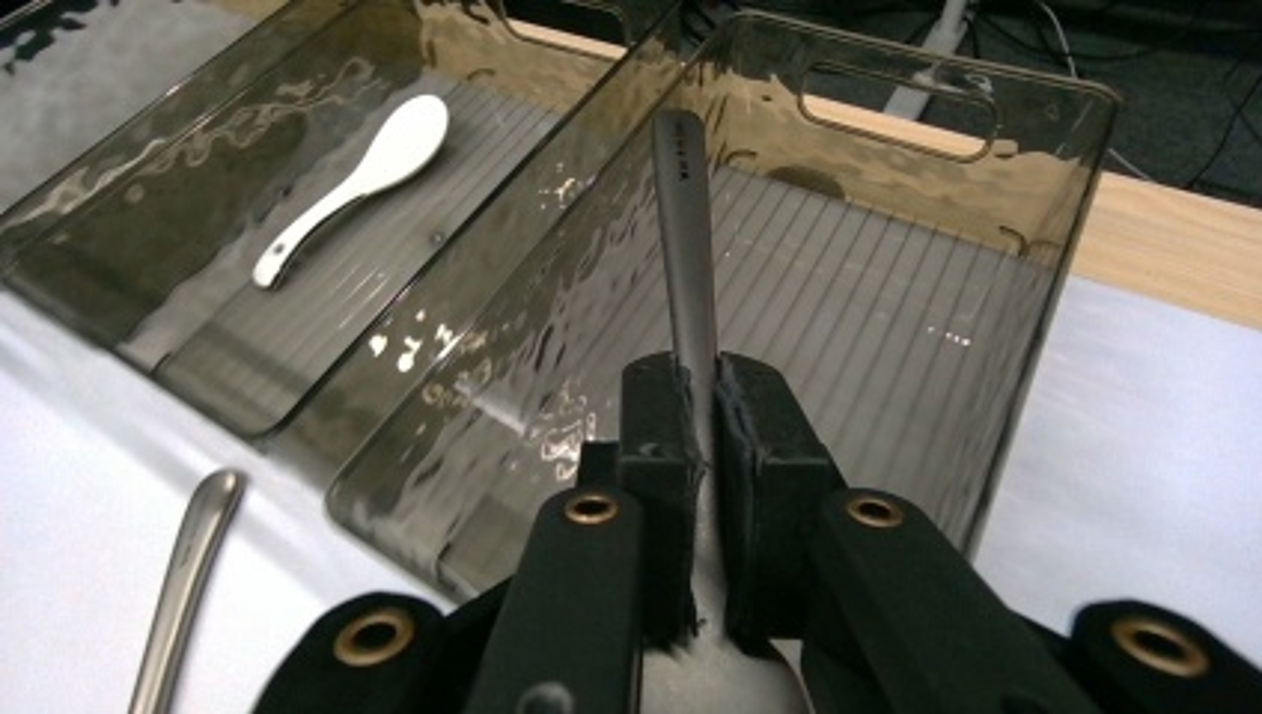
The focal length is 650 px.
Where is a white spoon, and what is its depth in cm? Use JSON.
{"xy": [358, 179], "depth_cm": 34.1}
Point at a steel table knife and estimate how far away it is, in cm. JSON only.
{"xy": [177, 593], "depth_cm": 24.4}
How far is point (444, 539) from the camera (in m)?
0.240
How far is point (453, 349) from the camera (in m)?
0.202
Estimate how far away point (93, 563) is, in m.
0.255
